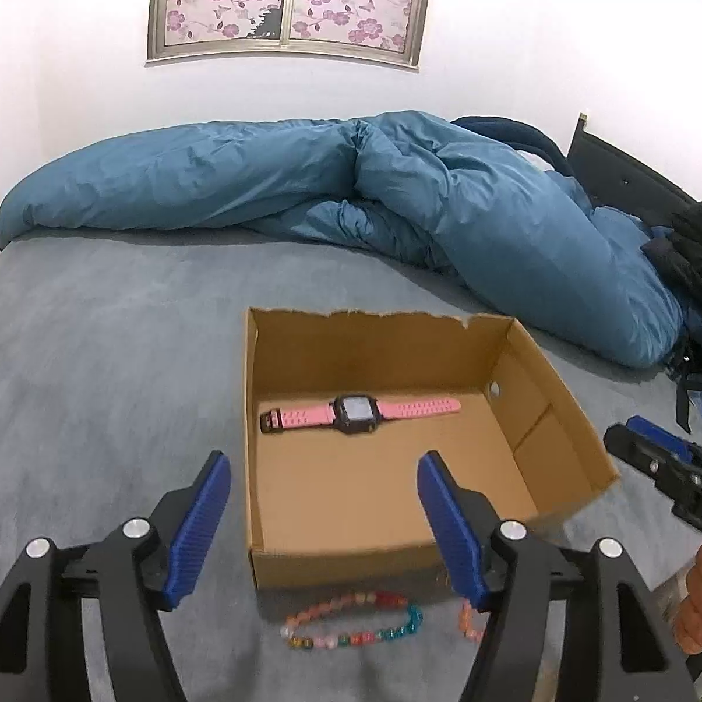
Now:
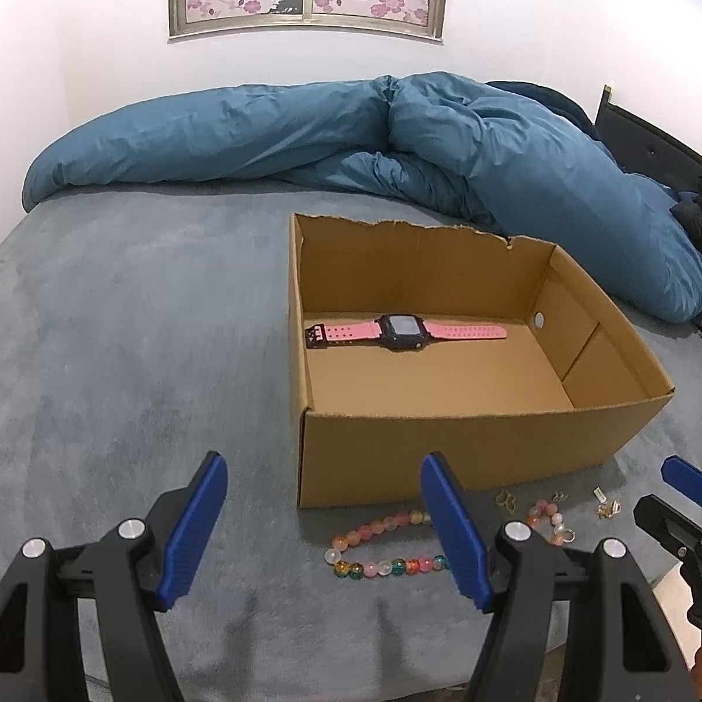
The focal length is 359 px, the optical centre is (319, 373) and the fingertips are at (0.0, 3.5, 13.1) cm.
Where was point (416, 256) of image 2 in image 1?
[371, 340]
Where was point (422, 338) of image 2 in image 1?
[374, 420]
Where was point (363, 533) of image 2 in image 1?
[312, 613]
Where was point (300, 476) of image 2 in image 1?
[254, 573]
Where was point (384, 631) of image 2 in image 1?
[333, 690]
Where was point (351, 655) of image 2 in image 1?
out of view
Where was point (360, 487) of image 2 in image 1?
[307, 581]
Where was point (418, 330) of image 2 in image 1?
[371, 413]
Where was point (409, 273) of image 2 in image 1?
[364, 354]
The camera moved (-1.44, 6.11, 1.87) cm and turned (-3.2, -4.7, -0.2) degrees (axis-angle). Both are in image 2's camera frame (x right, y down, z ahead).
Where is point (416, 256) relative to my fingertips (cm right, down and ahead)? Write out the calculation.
Match in image 1: (371, 340)
Lens distortion: too large to triangulate
Depth by eye ≈ 32.8 cm
Right of the camera ≈ 9.5 cm
Down from the camera ≈ -11.4 cm
Offset = (right, down, depth) − fingertips = (9.5, -11.4, 32.8) − (0.0, 3.5, 13.1) = (9.5, -14.9, 19.7) cm
Between the fingers? no
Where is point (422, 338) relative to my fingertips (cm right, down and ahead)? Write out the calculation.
Match in image 1: (374, 420)
Lens distortion: small
With the camera's turn undone = (374, 420) rotated by (3.2, 4.7, 0.2) degrees = (404, 401)
Parallax in y = 401 − 338 = 63 px
Pixels from centre = 401 − 373 = 28 px
Depth = (focal length × move down − pixels from centre × move ahead) ÷ parallax = (359 × 6.11 − 28 × 1.87) ÷ 63 = (2193.49 − 52.36) ÷ 63 = 2141.13 ÷ 63 = 34.0 cm
Right of the camera ≈ 10.1 cm
Down from the camera ≈ -3.4 cm
Offset = (right, down, depth) − fingertips = (10.1, -3.4, 34.0) − (0.0, 3.5, 13.1) = (10.1, -6.9, 20.9) cm
Between the fingers? no
